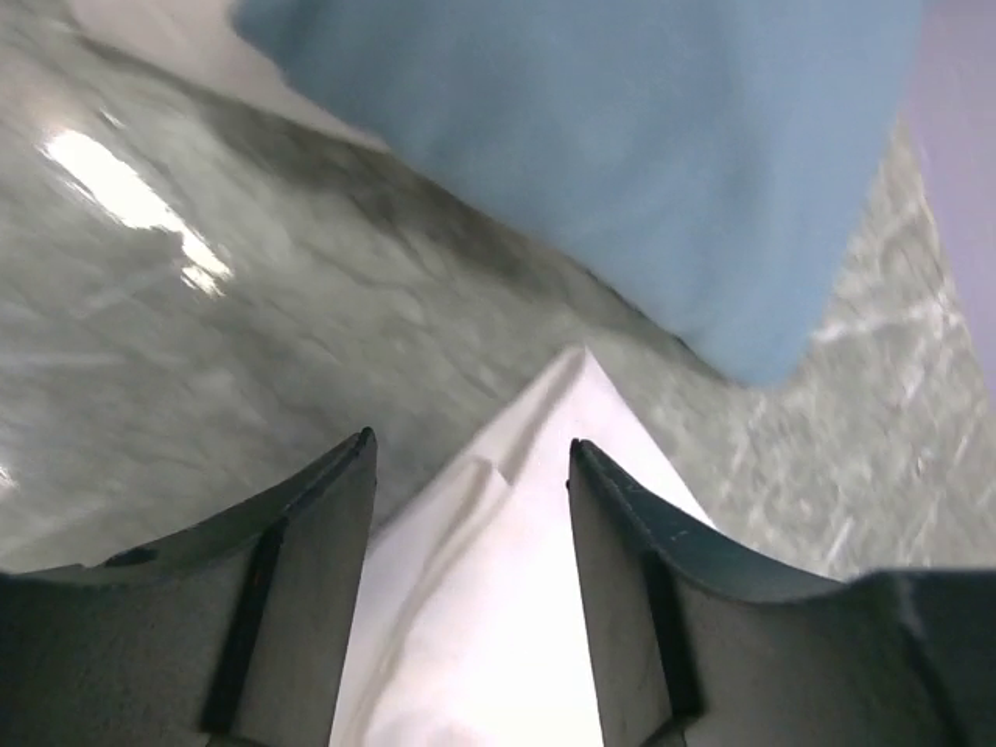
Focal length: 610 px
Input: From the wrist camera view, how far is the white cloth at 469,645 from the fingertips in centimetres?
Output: 12.6 cm.
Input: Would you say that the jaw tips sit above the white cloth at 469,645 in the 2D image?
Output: Yes.
